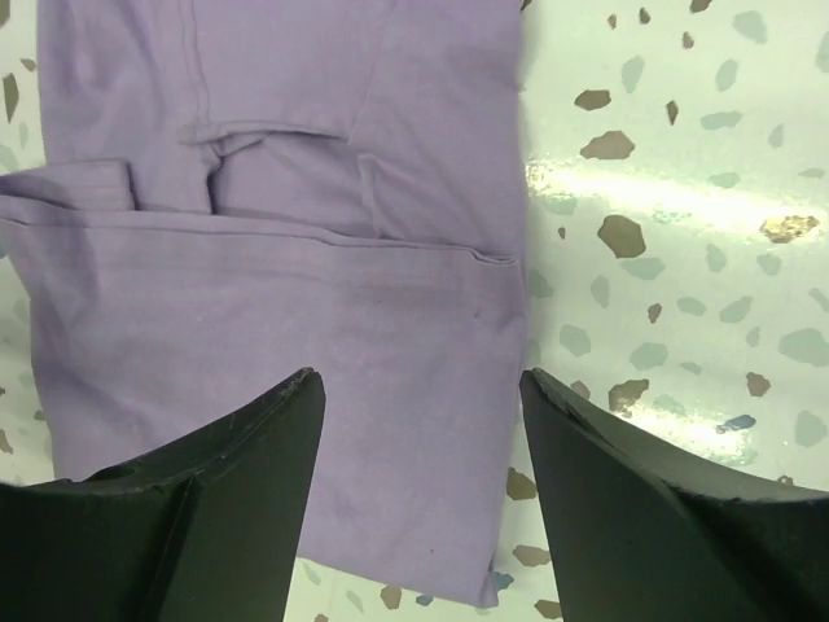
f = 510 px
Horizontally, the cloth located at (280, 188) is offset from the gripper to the left.
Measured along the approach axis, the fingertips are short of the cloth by thirteen centimetres.
